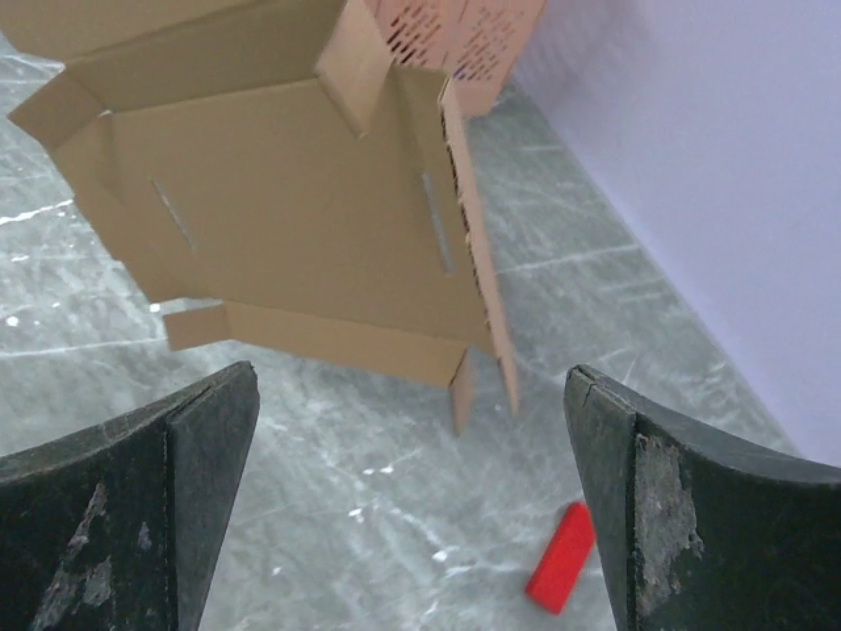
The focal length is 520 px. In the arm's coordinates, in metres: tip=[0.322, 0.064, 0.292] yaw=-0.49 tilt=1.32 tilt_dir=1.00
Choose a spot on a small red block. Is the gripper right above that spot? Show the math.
Small red block: at (549, 585)
Where the gripper would land: (314, 479)
Gap right in the picture ≈ 0.189 m
Gap up in the picture ≈ -0.076 m
Picture right, in the arm's axes = (cos(yaw), sin(yaw)) = (cos(-0.49), sin(-0.49)) = (0.882, -0.471)
Picture up, in the arm's axes = (-sin(yaw), cos(yaw)) = (0.471, 0.882)
Move = gap right × picture right + gap up × picture up = 0.189 × (0.882, -0.471) + (-0.076) × (0.471, 0.882) = (0.131, -0.156) m
Target = tip + move = (0.322, 0.064) + (0.131, -0.156) = (0.453, -0.092) m
Distance to move = √(0.131² + (-0.156)²) = 0.204 m
Lined up (within 0.02 m)? 0.204 ≥ 0.02, so no
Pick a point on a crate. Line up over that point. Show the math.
Crate: at (471, 38)
Where the gripper would land: (314, 479)
Gap right in the picture ≈ 0.100 m
Gap up in the picture ≈ 0.398 m
Picture right, in the arm's axes = (cos(yaw), sin(yaw)) = (cos(-0.49), sin(-0.49)) = (0.882, -0.471)
Picture up, in the arm's axes = (-sin(yaw), cos(yaw)) = (0.471, 0.882)
Move = gap right × picture right + gap up × picture up = 0.100 × (0.882, -0.471) + 0.398 × (0.471, 0.882) = (0.276, 0.304) m
Target = tip + move = (0.322, 0.064) + (0.276, 0.304) = (0.598, 0.368) m
Distance to move = √(0.276² + 0.304²) = 0.411 m
Lined up already (within 0.02 m)? 0.411 ≥ 0.02, so no
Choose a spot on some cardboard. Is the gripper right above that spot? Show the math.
Cardboard: at (246, 150)
Where the gripper would land: (314, 479)
Gap right in the picture ≈ -0.065 m
Gap up in the picture ≈ 0.125 m
Picture right, in the arm's axes = (cos(yaw), sin(yaw)) = (cos(-0.49), sin(-0.49)) = (0.882, -0.471)
Picture up, in the arm's axes = (-sin(yaw), cos(yaw)) = (0.471, 0.882)
Move = gap right × picture right + gap up × picture up = -0.065 × (0.882, -0.471) + 0.125 × (0.471, 0.882) = (0.002, 0.141) m
Target = tip + move = (0.322, 0.064) + (0.002, 0.141) = (0.324, 0.205) m
Distance to move = √(0.002² + 0.141²) = 0.141 m
Lined up (within 0.02 m)? 0.141 ≥ 0.02, so no
